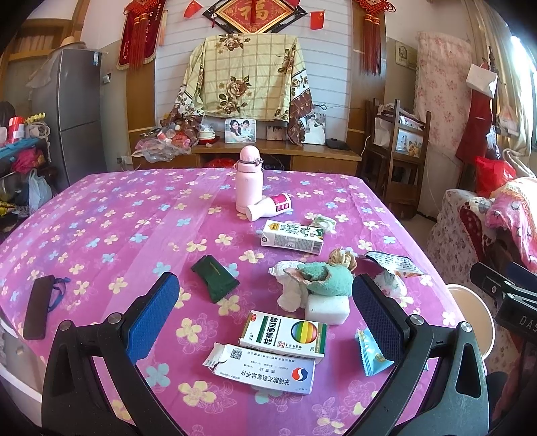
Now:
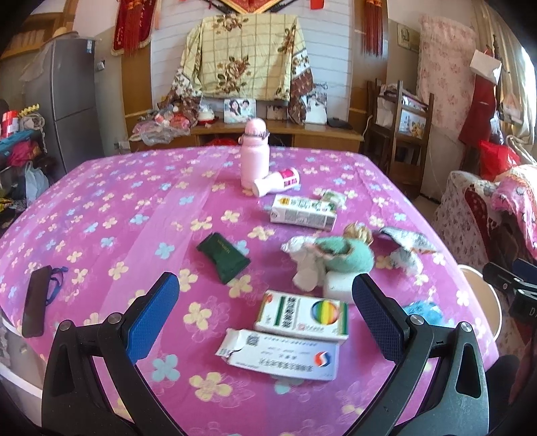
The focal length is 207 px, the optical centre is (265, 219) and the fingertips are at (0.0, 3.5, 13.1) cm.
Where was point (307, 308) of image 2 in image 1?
[288, 327]
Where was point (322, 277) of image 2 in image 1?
[305, 299]
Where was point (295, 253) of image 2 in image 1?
[281, 277]
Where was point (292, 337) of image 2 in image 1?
[272, 353]
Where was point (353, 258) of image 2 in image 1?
[330, 284]
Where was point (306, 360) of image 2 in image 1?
[284, 374]
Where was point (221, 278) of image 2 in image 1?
[212, 297]
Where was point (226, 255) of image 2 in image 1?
[217, 276]
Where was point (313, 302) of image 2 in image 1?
[294, 322]
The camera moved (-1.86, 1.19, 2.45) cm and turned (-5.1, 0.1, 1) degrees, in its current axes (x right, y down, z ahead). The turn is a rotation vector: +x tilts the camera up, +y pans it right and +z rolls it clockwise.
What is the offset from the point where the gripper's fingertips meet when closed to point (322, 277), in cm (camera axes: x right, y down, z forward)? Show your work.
Same point in image 1: (305, 299)
Lens distortion: too large to triangulate
Estimated depth: about 26.2 cm
Right of the camera: about 7.6 cm
Down from the camera: about 7.7 cm
Offset = (right, down, depth) - fingertips = (7.6, 7.7, 26.2) - (0.0, 3.5, 13.1) = (7.6, 4.2, 13.1) cm
If I closed now, would that point be between the fingertips? no
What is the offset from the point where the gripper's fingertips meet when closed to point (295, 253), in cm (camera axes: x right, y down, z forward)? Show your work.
Same point in image 1: (281, 277)
Lens distortion: small
With the camera's turn undone = (281, 277) rotated by (5.1, -0.1, -1) degrees = (281, 257)
Disparity in x = 281 - 295 = -14 px
Pixels from centre = 281 - 265 = 16 px
Depth = (focal length * move right - pixels from centre * move ahead) / disparity = (207 * (-1.86) - 16 * 2.45) / (-14) = (-385.02 - 39.2) / (-14) = -424.22 / (-14) = 30.3 cm
Right of the camera = (x - centre x) * depth / focal length = (295 - 265) * 30.3 / 207 = 4.4 cm
Down from the camera = (y - centre y) * depth / focal length = (253 - 219) * 30.3 / 207 = 5.0 cm
Offset = (right, down, depth) - fingertips = (4.4, 5.0, 30.3) - (0.0, 3.5, 13.1) = (4.4, 1.5, 17.2) cm
If I closed now, would that point be between the fingertips? no
